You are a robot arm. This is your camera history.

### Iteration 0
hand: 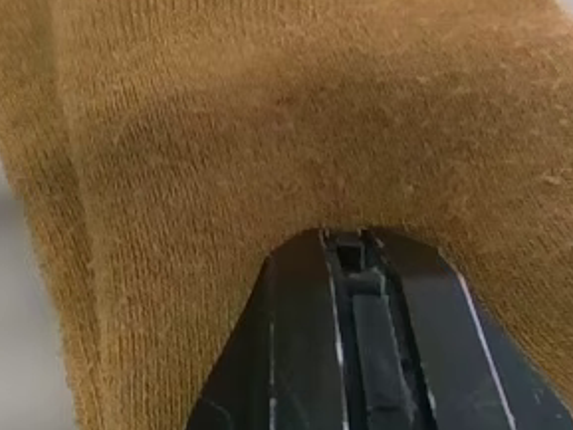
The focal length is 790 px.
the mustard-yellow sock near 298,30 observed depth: 10.3 cm
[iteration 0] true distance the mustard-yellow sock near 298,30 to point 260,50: 0.6 cm

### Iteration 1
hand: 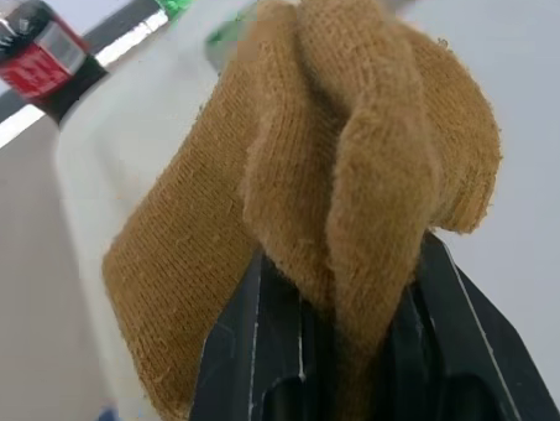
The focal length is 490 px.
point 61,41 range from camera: 33.5 cm
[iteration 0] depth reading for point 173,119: 9.6 cm
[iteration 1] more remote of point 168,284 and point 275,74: Point 168,284
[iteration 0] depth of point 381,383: 6.7 cm
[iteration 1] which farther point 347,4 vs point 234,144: Point 234,144
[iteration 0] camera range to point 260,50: 10.1 cm
